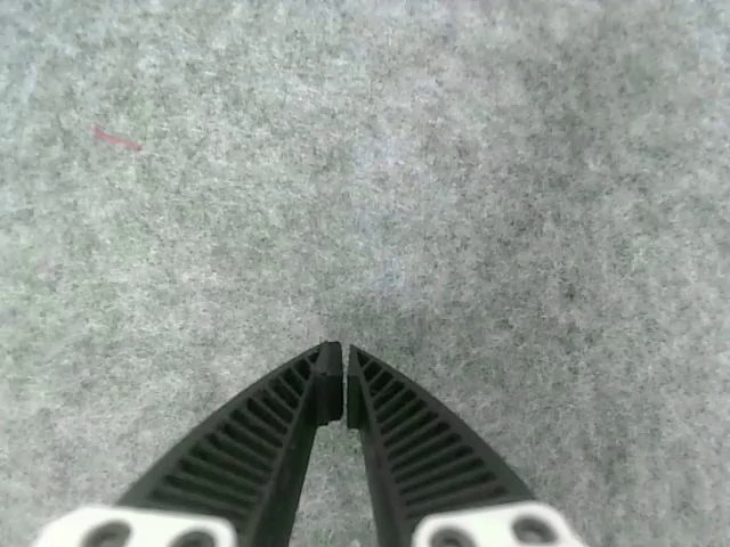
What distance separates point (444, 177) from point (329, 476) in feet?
0.34

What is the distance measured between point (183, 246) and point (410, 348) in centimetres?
7.8

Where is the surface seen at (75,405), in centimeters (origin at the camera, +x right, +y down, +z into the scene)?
(-8.9, 3.9, 15.3)

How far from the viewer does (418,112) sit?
168 mm

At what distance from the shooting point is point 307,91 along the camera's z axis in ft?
0.55

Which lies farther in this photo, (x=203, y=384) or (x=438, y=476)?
(x=203, y=384)

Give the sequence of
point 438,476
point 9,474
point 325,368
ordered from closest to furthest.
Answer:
point 438,476 → point 325,368 → point 9,474

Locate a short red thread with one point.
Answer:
(118, 139)

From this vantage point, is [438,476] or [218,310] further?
[218,310]

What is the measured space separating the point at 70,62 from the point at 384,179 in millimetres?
105

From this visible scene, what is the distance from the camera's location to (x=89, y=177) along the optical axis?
0.522 ft

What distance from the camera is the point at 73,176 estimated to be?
0.520 feet

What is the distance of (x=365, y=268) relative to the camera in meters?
0.17

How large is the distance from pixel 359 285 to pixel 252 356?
0.131 ft

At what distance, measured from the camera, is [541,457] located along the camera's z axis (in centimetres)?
16.5

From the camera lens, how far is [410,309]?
0.17 m

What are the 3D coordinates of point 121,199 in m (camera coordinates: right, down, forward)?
(-0.078, -0.023, 0.159)

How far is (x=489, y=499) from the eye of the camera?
8.2 centimetres
